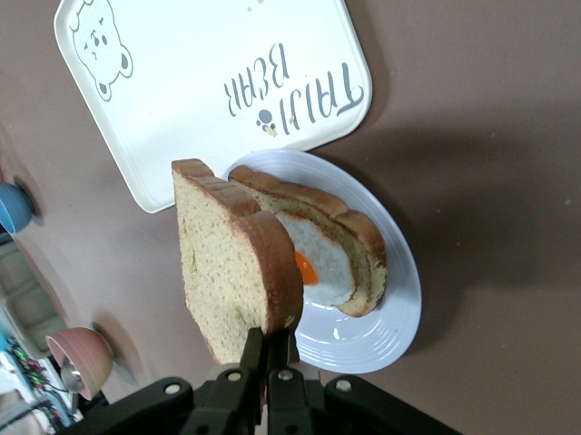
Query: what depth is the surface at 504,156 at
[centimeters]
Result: around 21.2 centimeters
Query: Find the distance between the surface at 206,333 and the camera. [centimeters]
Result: around 20.7 centimeters
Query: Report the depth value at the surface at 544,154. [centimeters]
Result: around 20.0 centimeters
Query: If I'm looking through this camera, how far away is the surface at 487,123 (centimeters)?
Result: around 21.1 centimeters
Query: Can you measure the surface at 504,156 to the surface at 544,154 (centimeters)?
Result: around 2.0 centimeters
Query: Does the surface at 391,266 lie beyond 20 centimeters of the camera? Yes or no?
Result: yes
